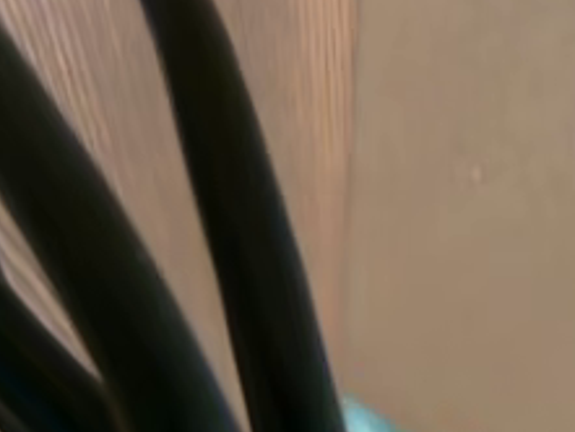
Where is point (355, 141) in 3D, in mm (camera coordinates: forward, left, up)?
(689, -56, 59)

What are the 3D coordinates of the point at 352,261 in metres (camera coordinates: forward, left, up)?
(0.810, -0.064, -0.044)

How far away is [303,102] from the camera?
588 mm

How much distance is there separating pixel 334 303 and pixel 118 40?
1.563 feet

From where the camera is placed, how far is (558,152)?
55.7cm

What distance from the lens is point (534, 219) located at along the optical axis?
0.61m

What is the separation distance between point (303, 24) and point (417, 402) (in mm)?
508

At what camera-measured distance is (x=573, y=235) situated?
0.59 m

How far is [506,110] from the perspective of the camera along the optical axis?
56.4cm

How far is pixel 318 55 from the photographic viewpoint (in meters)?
0.57

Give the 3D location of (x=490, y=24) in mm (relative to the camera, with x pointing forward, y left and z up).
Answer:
(531, -128, 120)

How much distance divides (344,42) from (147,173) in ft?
0.62

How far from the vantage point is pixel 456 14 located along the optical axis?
1.783ft

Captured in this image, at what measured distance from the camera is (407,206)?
2.301 feet

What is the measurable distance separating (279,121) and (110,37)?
0.18 metres

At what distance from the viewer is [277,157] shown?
0.59 metres
